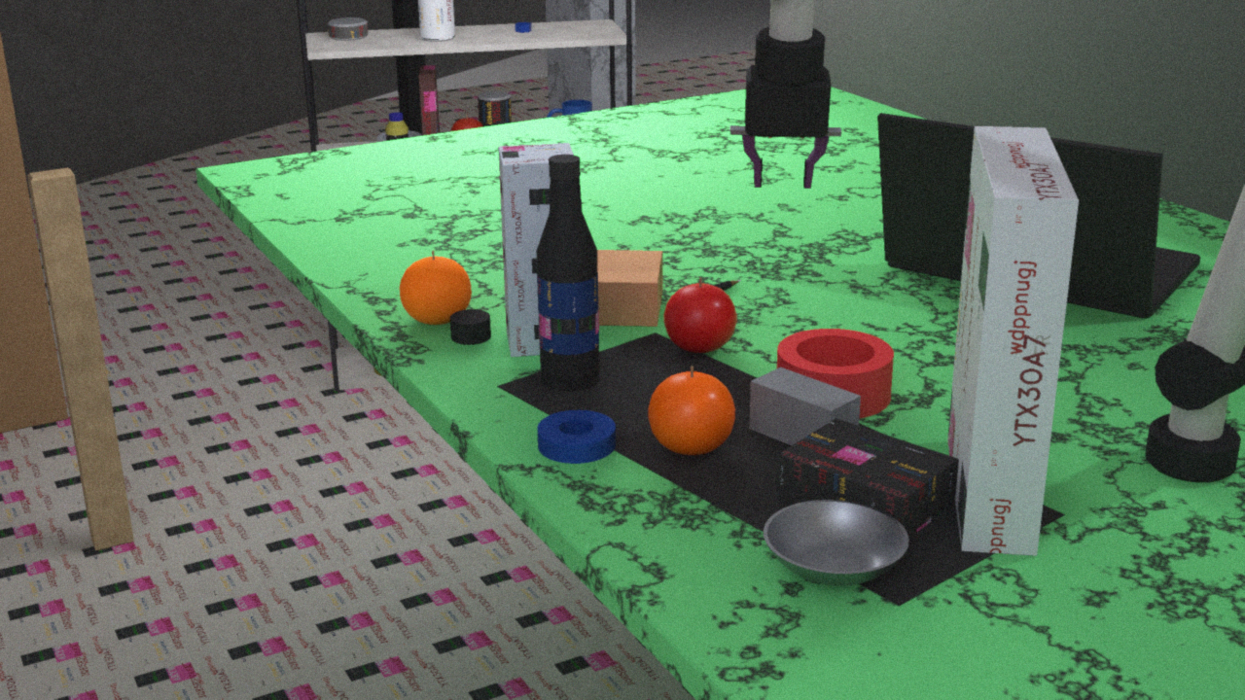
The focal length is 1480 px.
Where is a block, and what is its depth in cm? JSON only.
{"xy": [798, 405], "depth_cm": 134.2}
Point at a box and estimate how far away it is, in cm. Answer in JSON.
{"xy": [1010, 335], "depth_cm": 111.1}
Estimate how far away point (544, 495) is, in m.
1.282
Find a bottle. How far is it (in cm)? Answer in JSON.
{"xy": [567, 285], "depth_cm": 143.0}
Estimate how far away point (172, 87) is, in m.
5.123
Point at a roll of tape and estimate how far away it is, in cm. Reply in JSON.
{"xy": [576, 437], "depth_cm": 134.1}
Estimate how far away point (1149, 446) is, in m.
1.316
